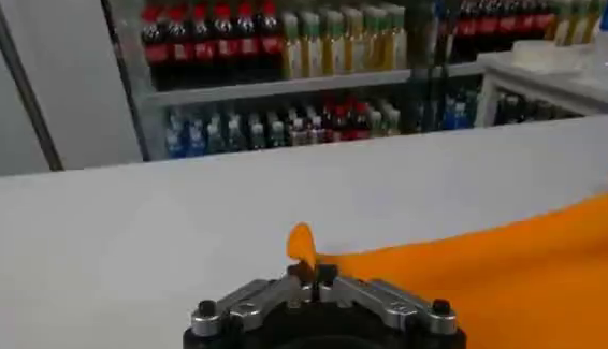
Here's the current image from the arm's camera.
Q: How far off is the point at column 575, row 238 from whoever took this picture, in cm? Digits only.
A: 29
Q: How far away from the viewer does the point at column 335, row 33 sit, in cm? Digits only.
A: 118
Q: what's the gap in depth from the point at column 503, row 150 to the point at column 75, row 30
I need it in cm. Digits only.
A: 92
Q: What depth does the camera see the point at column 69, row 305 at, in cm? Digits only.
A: 27
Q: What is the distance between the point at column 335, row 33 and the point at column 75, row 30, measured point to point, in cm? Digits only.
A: 106
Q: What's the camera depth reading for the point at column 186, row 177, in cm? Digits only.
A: 46
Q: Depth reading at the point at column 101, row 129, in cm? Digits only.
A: 159
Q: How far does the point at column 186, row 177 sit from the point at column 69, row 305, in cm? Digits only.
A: 22
